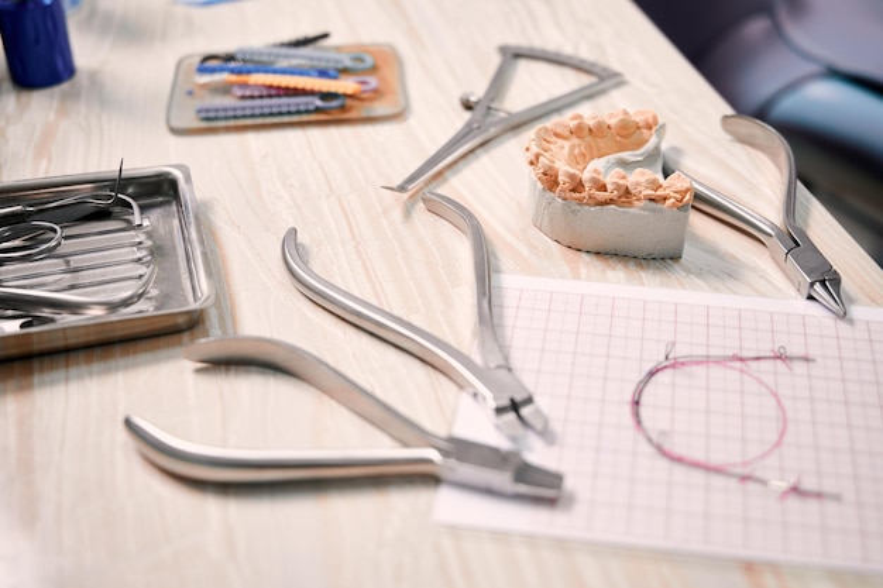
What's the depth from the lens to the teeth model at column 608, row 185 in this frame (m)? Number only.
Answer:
0.468
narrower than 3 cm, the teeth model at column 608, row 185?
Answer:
No
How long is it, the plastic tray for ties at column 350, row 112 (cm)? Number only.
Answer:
9.9
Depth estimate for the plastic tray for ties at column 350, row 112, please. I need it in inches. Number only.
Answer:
22.7
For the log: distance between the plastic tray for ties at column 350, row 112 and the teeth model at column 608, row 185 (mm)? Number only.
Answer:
147
